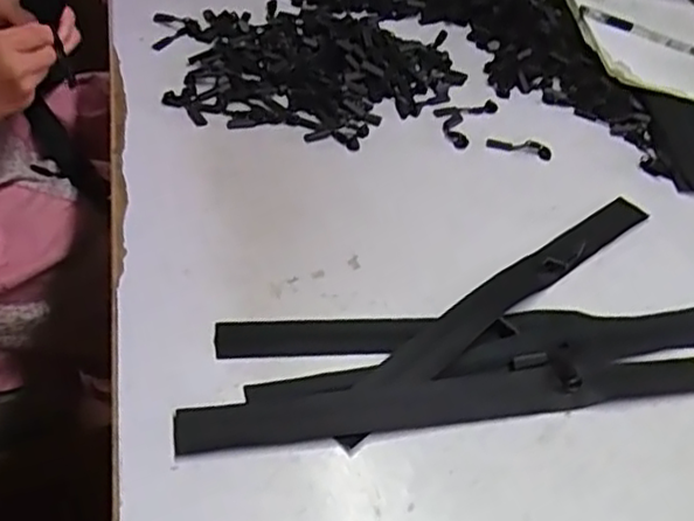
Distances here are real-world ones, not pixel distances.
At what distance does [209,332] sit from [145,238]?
0.102 meters

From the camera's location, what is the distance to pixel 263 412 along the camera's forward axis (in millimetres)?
442

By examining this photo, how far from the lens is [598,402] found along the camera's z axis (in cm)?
47.8

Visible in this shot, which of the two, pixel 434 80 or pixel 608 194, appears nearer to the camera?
pixel 608 194

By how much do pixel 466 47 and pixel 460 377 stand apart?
1.471 feet

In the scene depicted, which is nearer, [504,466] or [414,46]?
[504,466]

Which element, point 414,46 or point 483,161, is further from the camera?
point 414,46

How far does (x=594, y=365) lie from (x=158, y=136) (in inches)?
15.13

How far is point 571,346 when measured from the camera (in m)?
0.498

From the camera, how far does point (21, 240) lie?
2.291 feet

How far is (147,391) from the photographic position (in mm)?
443

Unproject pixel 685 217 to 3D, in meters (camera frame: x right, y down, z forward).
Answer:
(0.287, -0.036, 0.628)

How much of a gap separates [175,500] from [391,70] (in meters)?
0.467

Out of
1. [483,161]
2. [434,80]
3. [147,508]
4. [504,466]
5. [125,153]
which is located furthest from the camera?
[434,80]

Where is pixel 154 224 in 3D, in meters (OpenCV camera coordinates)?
(-0.141, -0.026, 0.543)

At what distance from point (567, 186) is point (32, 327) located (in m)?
0.524

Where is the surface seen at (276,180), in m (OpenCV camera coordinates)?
(-0.057, -0.065, 0.601)

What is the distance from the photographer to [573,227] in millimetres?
604

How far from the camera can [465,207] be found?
60.0 cm

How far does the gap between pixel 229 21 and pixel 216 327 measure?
425 mm

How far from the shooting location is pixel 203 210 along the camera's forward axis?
1.845 feet

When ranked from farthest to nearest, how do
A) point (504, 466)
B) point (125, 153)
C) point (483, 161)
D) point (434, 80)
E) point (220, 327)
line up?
1. point (434, 80)
2. point (483, 161)
3. point (125, 153)
4. point (220, 327)
5. point (504, 466)

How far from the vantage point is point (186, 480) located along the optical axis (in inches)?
16.05
